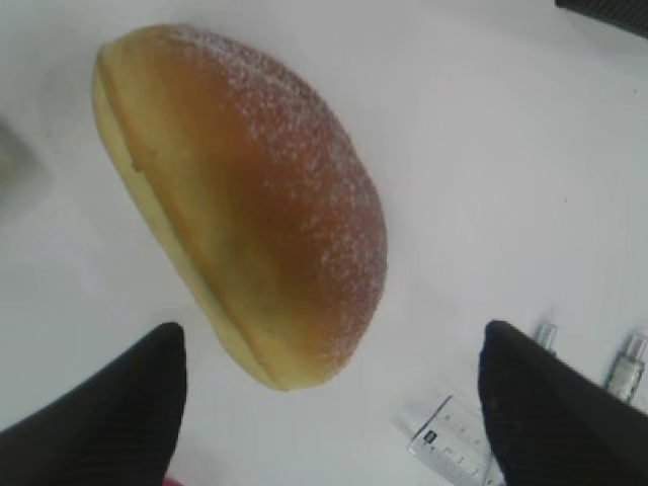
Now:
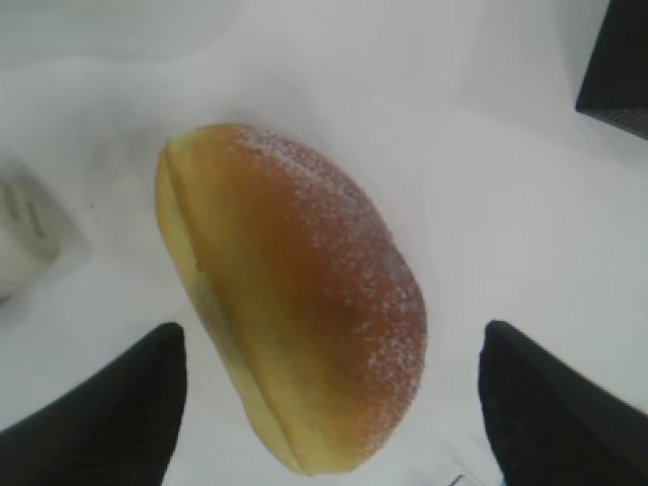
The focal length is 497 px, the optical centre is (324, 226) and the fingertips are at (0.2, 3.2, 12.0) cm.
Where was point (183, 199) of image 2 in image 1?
[115, 98]
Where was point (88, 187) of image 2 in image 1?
[42, 113]
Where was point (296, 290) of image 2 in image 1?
[236, 185]
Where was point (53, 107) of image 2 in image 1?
out of view
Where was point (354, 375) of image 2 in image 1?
[308, 273]
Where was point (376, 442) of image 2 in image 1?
[341, 348]
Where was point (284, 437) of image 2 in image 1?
[246, 345]
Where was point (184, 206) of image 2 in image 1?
[116, 104]
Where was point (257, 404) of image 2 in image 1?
[217, 314]
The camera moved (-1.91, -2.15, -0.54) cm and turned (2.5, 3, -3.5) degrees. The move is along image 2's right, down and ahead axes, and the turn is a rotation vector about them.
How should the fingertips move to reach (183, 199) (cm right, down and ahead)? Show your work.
In image 1: (115, 98)
Lens distortion: small
With the camera's turn undone = (115, 98) rotated by (-2.5, -3, 3.5) degrees = (94, 105)
Parallax in y = 105 - 199 = -94 px
Pixels from centre = 105 - 226 = -121 px
Depth = (focal length × move down - pixels from centre × move ahead) / parallax = (497 × (-2.15) - (-121) × (-0.54)) / (-94) = (-1068.55 - 65.34) / (-94) = -1133.89 / (-94) = 12.1 cm
Right of the camera = (x - centre x) × depth / focal length = (183 - 324) × 12.1 / 497 = -3.4 cm
Down from the camera = (y - centre y) × depth / focal length = (199 - 226) × 12.1 / 497 = -0.7 cm
From the fingertips = (right, down, depth) - fingertips = (-3.4, -0.7, 12.1) - (0.2, 3.2, 12.0) = (-3.6, -3.9, 0.1) cm
Would the fingertips close on that exact spot? no
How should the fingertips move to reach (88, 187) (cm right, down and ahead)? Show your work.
In image 1: (42, 113)
Lens distortion: small
With the camera's turn undone = (42, 113) rotated by (-2.5, -3, 3.5) degrees = (17, 114)
Parallax in y = 114 - 187 = -73 px
Pixels from centre = 114 - 226 = -112 px
Depth = (focal length × move down - pixels from centre × move ahead) / parallax = (497 × (-2.15) - (-112) × (-0.54)) / (-73) = (-1068.55 - 60.48) / (-73) = -1129.03 / (-73) = 15.5 cm
Right of the camera = (x - centre x) × depth / focal length = (88 - 324) × 15.5 / 497 = -7.4 cm
Down from the camera = (y - centre y) × depth / focal length = (187 - 226) × 15.5 / 497 = -1.2 cm
From the fingertips = (right, down, depth) - fingertips = (-7.4, -1.2, 15.5) - (0.2, 3.2, 12.0) = (-7.6, -4.4, 3.5) cm
Would the fingertips close on that exact spot? no
